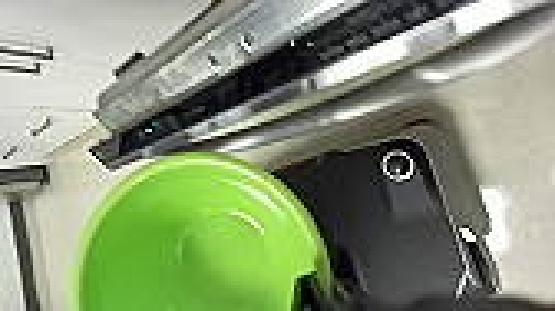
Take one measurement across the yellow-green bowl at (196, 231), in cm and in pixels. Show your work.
Real size ≈ 15.6 cm
Edge pixels: (84, 231), (318, 231)
Size in pixels = 318 − 84 = 234 px
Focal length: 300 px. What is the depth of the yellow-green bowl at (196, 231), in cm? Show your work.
Distance = focal length × real size / size in pixels = 300 × 15.6 / 234 = 20.0 cm
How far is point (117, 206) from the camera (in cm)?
19.8
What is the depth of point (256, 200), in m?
0.198
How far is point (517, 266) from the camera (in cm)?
68.6
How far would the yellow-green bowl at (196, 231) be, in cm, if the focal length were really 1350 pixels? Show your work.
Distance = focal length × real size / size in pixels = 1350 × 15.6 / 234 = 90.0 cm
